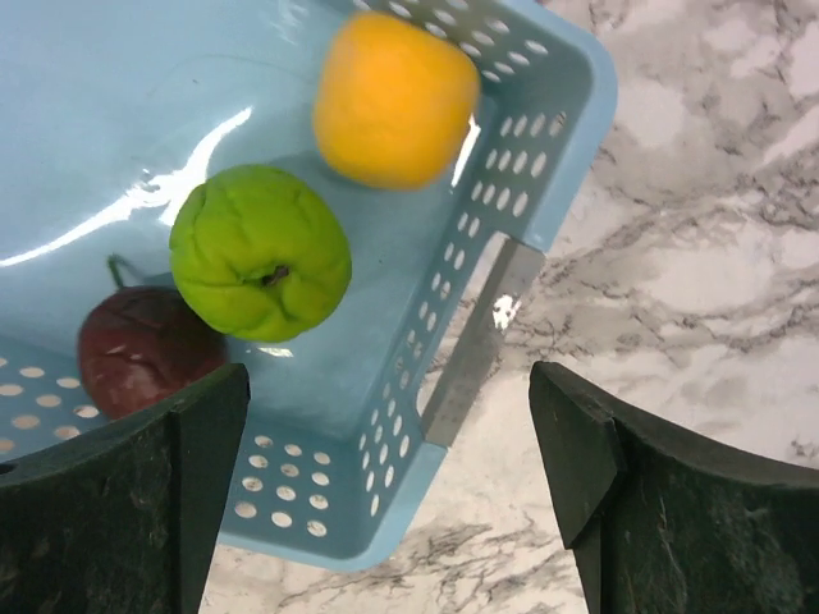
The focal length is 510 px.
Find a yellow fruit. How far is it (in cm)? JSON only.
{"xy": [399, 90], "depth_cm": 16.9}
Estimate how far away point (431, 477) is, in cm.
19.1
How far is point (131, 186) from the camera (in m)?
0.219
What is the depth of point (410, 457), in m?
0.191
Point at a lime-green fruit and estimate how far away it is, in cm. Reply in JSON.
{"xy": [260, 248], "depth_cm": 17.2}
